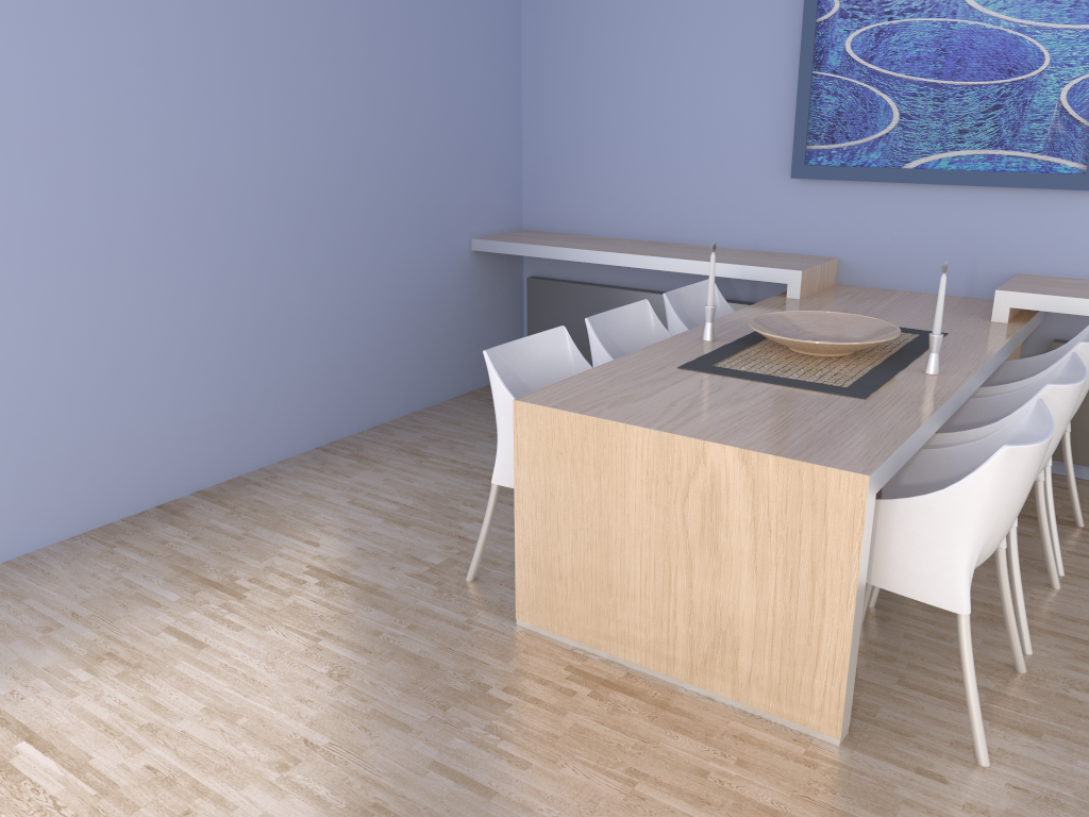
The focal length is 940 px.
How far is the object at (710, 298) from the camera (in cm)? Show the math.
Opposite edges: (715, 245), (708, 342)
True size ≈ 33.9 cm
Apparent size = √((715 − 708)² + (342 − 245)²) = 97 px
Distance = focal length × true size / apparent size = 940 × 33.9 / 97 = 328.5 cm
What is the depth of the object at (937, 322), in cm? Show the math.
Opposite edges: (945, 263), (931, 374)
True size ≈ 34.3 cm
Apparent size = √((945 − 931)² + (374 − 263)²) = 112 px
Distance = focal length × true size / apparent size = 940 × 34.3 / 112 = 287.9 cm
